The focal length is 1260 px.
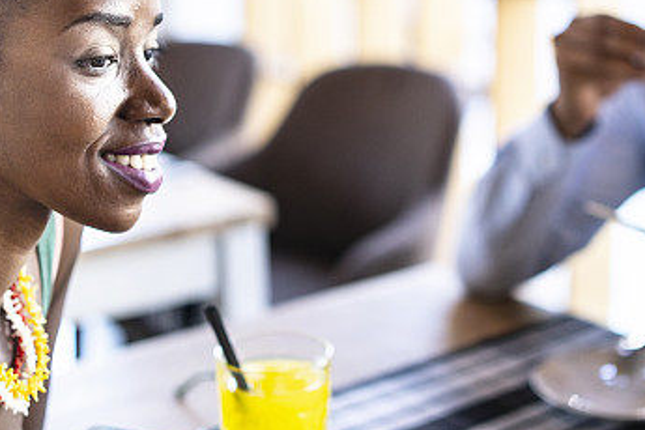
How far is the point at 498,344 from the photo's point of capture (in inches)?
52.6

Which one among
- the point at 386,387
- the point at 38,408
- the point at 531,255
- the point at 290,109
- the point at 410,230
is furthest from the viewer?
the point at 290,109

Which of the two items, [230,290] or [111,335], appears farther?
[111,335]

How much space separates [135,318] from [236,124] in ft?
1.81

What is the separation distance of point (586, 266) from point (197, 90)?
1.02 meters

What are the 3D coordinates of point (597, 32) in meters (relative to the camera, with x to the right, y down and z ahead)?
(0.31, -0.21, 1.41)

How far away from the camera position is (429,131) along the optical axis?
239 centimetres

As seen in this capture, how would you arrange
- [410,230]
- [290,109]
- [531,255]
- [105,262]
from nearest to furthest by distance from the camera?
[531,255], [105,262], [410,230], [290,109]

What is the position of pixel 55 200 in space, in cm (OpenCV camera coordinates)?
(-15, -1, 75)

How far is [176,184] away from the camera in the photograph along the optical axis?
2.13m

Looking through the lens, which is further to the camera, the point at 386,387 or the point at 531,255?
the point at 531,255

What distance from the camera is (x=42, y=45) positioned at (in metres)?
0.71

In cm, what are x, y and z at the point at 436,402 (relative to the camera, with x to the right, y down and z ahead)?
(11, 18, 119)

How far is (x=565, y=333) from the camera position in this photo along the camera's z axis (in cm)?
137

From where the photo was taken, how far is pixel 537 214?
1.53 meters

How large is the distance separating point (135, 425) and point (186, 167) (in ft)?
3.65

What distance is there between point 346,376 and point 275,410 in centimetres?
31

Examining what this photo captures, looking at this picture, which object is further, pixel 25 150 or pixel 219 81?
pixel 219 81

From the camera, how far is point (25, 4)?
702 mm

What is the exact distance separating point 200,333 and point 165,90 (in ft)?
2.14

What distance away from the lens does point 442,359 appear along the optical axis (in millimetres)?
1292

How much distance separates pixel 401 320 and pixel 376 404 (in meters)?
0.22

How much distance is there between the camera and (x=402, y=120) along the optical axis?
8.04ft
